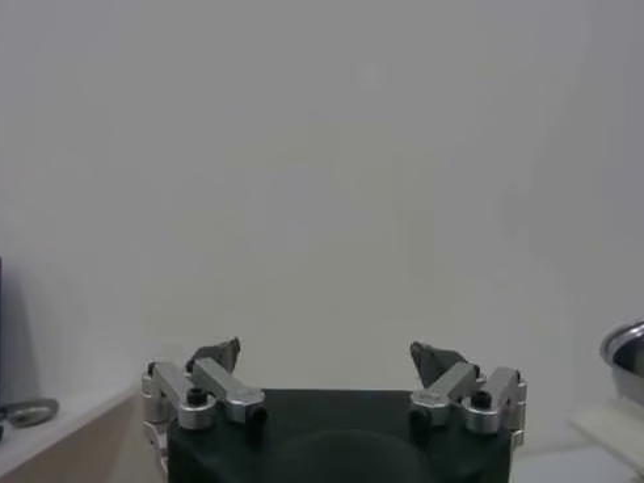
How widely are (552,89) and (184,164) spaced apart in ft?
1.833

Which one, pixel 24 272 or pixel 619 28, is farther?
pixel 24 272

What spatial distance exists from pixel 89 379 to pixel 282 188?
0.442 metres

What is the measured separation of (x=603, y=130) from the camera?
615 millimetres

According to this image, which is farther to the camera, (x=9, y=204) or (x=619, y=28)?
(x=9, y=204)

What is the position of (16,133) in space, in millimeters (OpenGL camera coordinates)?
(-511, 181, -701)

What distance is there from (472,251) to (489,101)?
218 mm

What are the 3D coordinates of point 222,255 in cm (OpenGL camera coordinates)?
(-15.6, -2.1, -67.0)

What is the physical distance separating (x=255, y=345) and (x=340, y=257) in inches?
7.46

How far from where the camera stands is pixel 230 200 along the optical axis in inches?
26.34

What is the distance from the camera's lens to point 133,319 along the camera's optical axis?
0.682m

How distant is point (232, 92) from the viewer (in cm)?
66.9

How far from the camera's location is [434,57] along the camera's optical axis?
63.9 cm

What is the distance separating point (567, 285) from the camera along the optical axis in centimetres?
62.3

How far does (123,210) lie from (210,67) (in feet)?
0.871

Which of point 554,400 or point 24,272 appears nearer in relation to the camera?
point 554,400

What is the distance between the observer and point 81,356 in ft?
2.261

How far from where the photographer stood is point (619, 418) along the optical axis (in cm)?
27.8

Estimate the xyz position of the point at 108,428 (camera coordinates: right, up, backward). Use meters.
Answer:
(-0.348, -0.303, -0.686)

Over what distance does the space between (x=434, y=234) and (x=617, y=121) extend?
0.296 meters

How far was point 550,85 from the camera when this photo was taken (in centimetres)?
62.3
